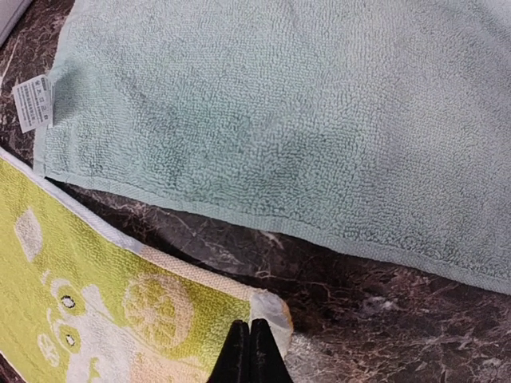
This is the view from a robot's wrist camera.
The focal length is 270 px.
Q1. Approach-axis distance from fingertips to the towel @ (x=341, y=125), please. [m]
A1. 0.040m

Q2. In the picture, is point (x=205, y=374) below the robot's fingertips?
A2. yes

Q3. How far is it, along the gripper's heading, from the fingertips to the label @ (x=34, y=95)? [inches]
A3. 2.4in

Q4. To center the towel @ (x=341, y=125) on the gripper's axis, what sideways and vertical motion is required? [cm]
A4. right by 3.6cm, up by 6.7cm

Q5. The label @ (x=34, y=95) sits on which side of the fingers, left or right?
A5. left

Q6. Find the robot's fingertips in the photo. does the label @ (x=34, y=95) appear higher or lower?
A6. higher

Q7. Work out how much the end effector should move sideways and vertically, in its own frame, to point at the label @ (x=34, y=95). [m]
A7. left by 0.118m, up by 0.087m

